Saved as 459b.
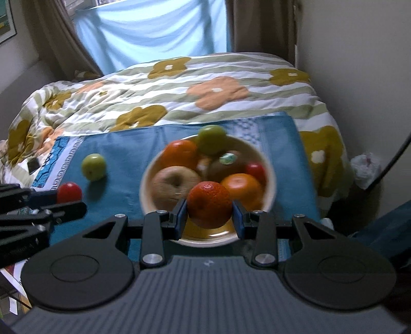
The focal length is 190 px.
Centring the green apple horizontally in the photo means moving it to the right.
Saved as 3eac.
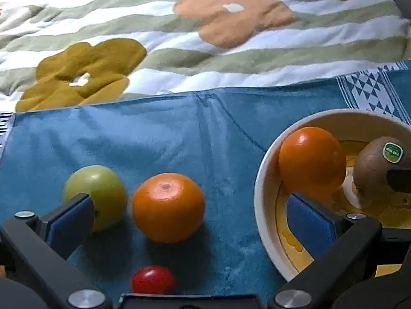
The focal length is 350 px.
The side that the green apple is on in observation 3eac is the left.
